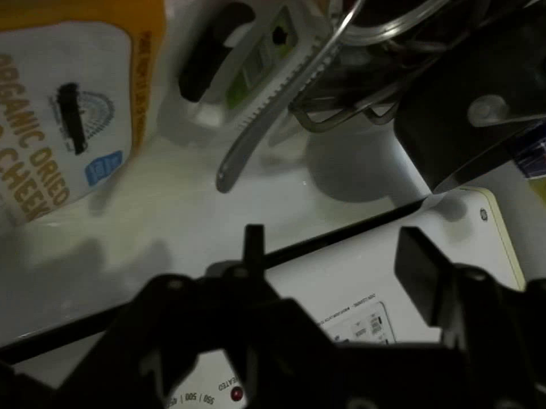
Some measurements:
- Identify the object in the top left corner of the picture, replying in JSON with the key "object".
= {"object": "bag of organic dried food"}
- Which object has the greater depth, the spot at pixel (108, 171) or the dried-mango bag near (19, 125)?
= spot at pixel (108, 171)
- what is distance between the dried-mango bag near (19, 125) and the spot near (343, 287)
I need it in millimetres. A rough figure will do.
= 275
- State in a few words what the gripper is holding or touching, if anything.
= Nothing that can be seen
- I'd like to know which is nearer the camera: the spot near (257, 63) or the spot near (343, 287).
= spot near (257, 63)
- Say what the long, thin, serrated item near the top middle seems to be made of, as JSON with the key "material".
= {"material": "metal"}
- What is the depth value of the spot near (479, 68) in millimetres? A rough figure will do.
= 314
